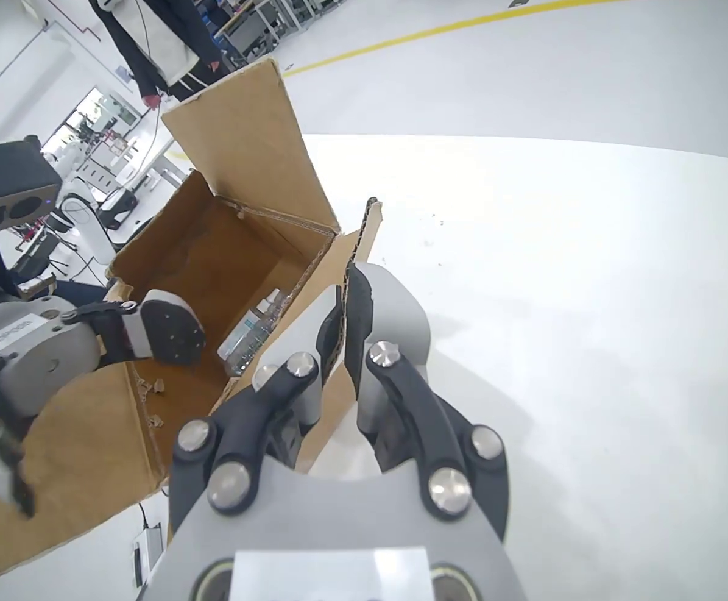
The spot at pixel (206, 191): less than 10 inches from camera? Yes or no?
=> No
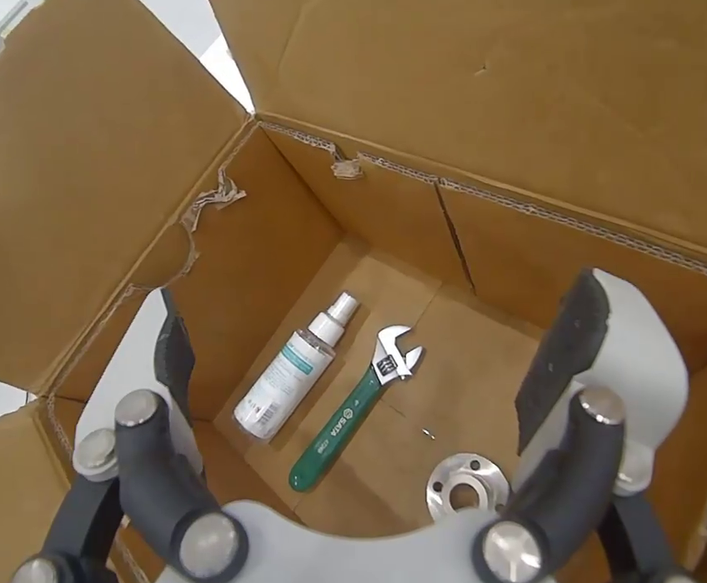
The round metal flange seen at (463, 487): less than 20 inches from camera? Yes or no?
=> Yes
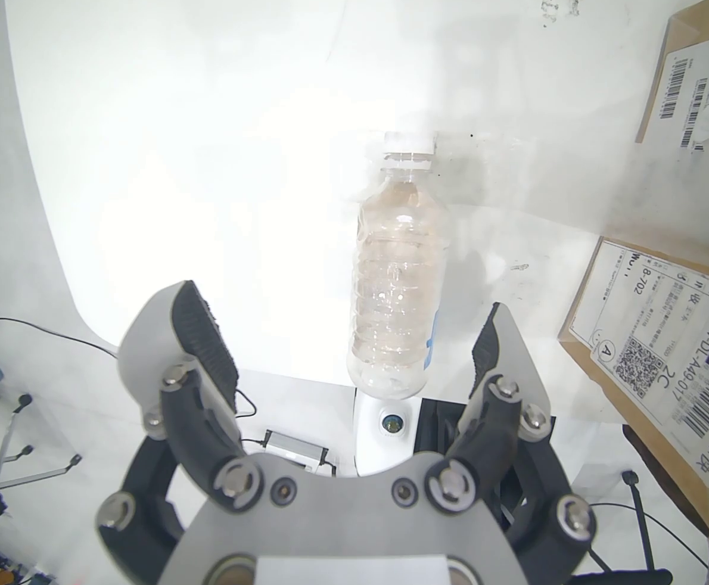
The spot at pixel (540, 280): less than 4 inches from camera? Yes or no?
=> No
